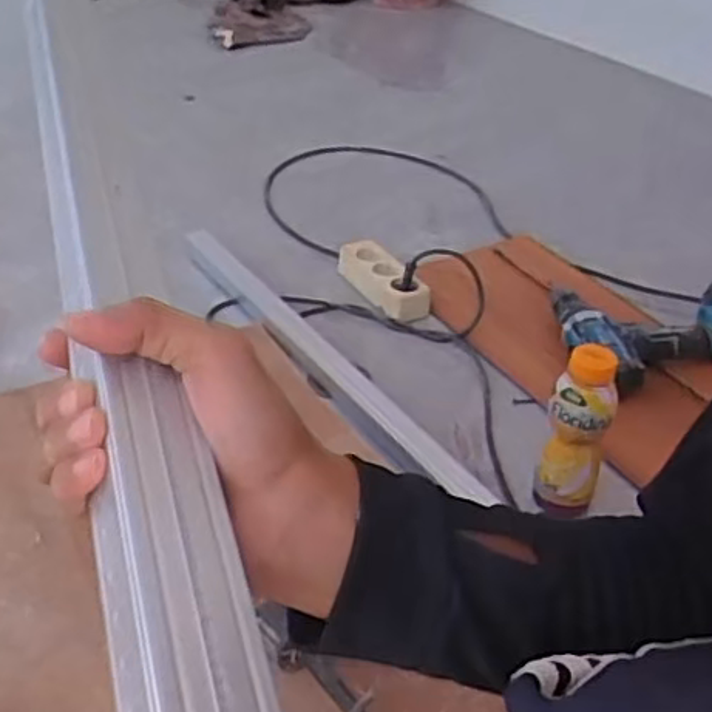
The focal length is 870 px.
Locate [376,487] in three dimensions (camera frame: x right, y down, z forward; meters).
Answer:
(0.007, 0.049, 0.321)

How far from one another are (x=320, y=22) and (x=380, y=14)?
0.183 meters

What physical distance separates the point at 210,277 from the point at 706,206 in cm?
89.4

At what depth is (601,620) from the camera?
1.116ft

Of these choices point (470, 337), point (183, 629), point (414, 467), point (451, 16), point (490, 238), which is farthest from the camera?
point (451, 16)

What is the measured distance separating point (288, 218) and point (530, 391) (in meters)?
0.534

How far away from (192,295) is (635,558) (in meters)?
0.931

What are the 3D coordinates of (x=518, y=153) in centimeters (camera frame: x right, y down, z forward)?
(29.9, -37.4, 161.1)

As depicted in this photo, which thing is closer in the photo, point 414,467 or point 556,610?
point 556,610

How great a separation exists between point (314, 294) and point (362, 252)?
3.63 inches

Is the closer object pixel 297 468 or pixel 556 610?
pixel 297 468

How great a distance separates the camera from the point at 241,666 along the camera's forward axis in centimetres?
24.0

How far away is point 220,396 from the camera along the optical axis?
0.991 feet

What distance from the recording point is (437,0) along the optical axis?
2.444m

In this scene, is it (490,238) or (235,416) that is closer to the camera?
(235,416)

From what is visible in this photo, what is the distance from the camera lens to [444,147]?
63.07 inches

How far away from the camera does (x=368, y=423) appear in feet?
3.012

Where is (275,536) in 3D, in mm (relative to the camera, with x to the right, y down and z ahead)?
(-27, 62, 295)

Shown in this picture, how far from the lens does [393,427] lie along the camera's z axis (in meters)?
0.895

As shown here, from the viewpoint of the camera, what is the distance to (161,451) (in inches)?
11.57

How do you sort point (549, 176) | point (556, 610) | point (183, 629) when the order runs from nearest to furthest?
point (183, 629)
point (556, 610)
point (549, 176)

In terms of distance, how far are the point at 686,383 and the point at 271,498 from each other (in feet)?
2.608

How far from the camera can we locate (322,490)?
30.3cm
